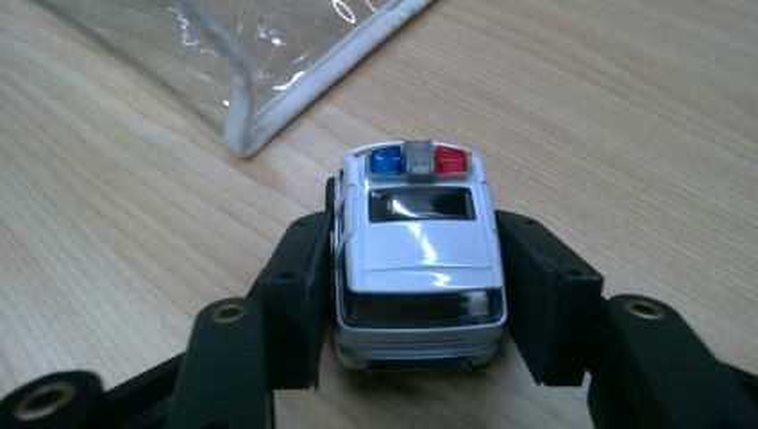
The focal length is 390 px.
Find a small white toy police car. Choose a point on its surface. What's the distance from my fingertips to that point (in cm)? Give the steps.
Where the fingertips would meet: at (409, 237), depth ≈ 11.2 cm
Small white toy police car: at (419, 283), depth ≈ 7.2 cm
Forward = object depth − fingertip depth = 7.2 − 11.2 = -4.0 cm
Right of the fingertips ≈ -0.1 cm
Down from the fingertips ≈ 0.6 cm
Distance = √(forward² + right² + down²) = √((-4.0)² + (-0.1)² + 0.6²) = 4.0 cm
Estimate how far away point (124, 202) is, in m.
0.12
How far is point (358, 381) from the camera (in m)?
0.10
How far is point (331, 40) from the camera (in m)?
0.17
